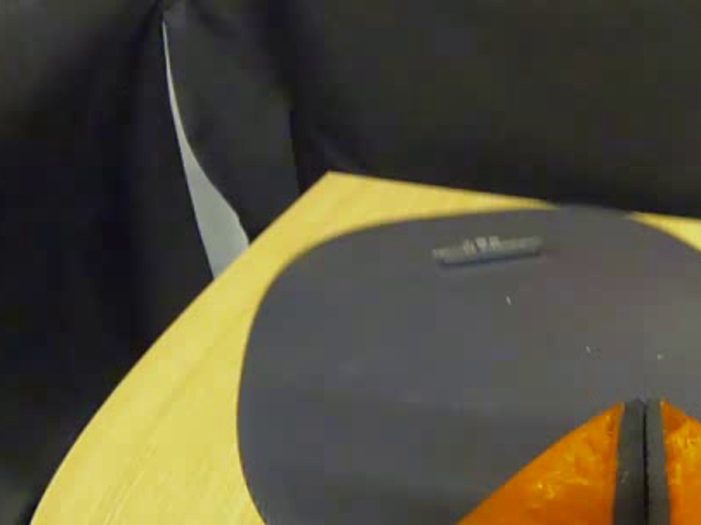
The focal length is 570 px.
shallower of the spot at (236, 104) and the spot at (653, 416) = The spot at (653, 416)
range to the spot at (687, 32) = 479 millimetres
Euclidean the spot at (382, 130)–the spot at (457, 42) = 202 millimetres
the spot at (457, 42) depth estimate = 646 millimetres
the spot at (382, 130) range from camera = 806 millimetres
